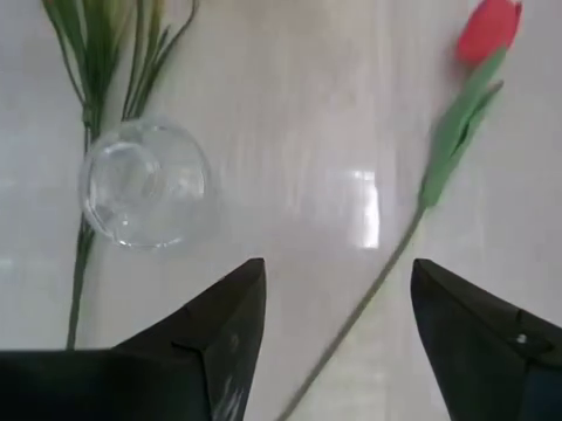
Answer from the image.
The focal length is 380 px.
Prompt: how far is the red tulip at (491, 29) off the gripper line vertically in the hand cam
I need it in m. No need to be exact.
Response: 0.08 m up

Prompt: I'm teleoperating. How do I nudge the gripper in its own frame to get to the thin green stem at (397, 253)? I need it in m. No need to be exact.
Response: 0.06 m right, 0.07 m down, 0.15 m forward

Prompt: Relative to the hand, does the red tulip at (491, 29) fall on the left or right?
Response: right

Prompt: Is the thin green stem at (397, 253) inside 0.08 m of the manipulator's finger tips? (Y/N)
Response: N

